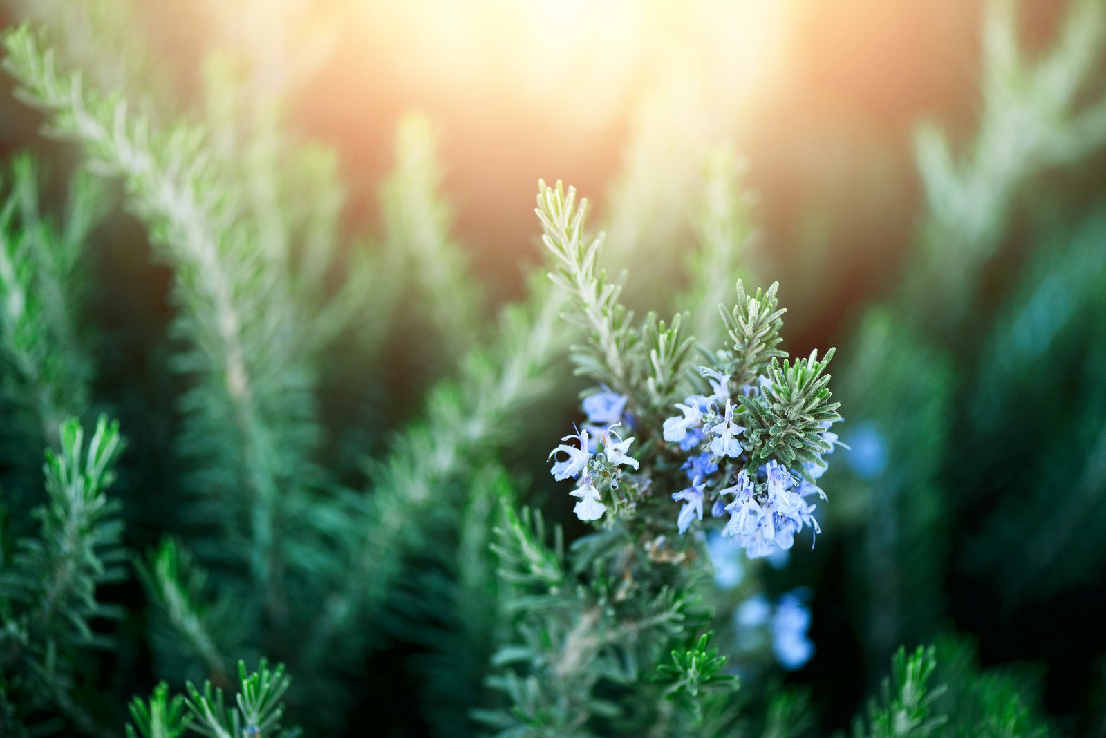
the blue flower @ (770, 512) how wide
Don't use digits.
Two centimetres
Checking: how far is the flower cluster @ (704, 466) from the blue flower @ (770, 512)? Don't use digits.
Two centimetres
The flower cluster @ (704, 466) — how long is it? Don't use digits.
Six centimetres
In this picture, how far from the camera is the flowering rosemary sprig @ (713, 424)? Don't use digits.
Twenty-two centimetres
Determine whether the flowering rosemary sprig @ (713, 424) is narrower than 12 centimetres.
Yes
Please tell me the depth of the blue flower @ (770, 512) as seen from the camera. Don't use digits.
Twenty-one centimetres
